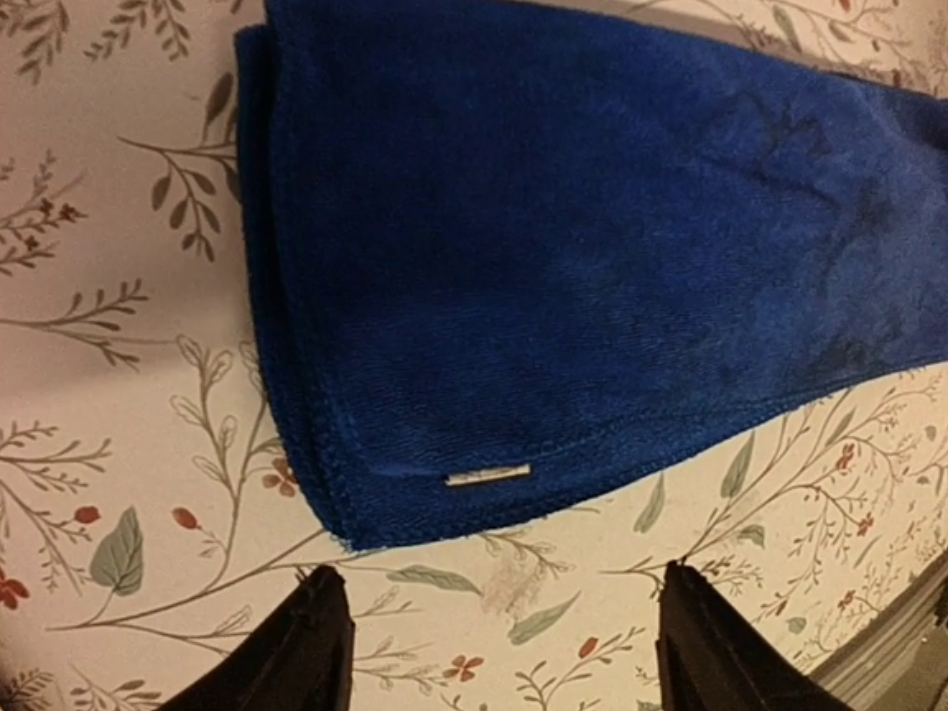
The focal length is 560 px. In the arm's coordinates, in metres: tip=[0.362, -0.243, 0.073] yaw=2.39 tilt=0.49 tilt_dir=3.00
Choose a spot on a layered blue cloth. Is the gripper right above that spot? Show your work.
Layered blue cloth: at (568, 244)
Spot straight below the gripper: (421, 471)
Error right in the picture ≈ 0.046 m
Error up in the picture ≈ 0.059 m
Picture right, in the arm's axes = (cos(yaw), sin(yaw)) = (cos(2.39), sin(2.39)) = (-0.731, 0.683)
Picture up, in the arm's axes = (-sin(yaw), cos(yaw)) = (-0.683, -0.731)
Move = error right × picture right + error up × picture up = 0.046 × (-0.731, 0.683) + 0.059 × (-0.683, -0.731) = (-0.074, -0.012) m
Goal = tip + move = (0.362, -0.243) + (-0.074, -0.012) = (0.288, -0.255) m
Length of the move = √((-0.074)² + (-0.012)²) = 0.075 m
Lined up (within 0.02 m)? 0.075 ≥ 0.02, so no
